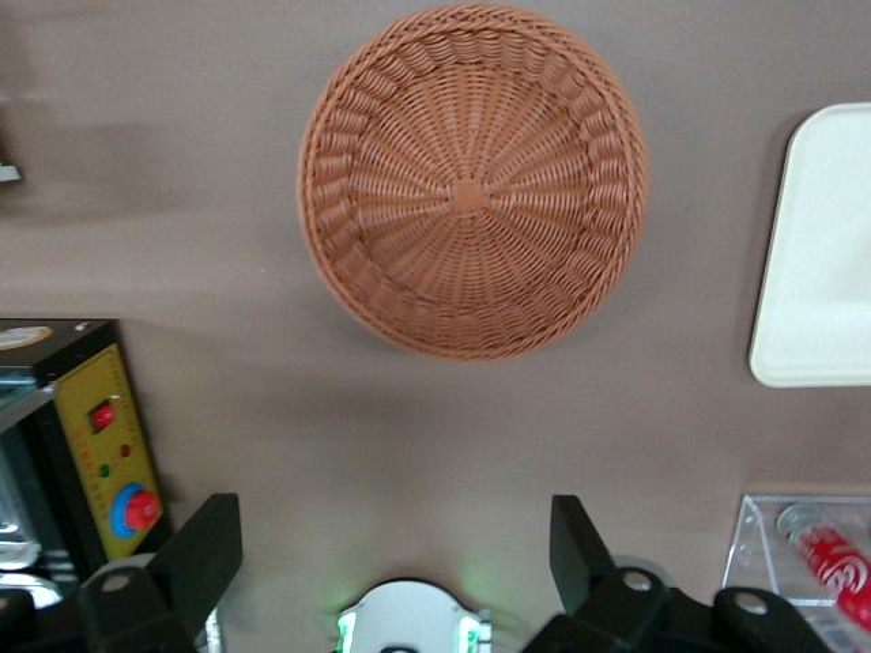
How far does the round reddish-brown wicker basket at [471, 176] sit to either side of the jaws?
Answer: Right: 43mm.
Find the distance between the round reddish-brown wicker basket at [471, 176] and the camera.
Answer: 474mm.
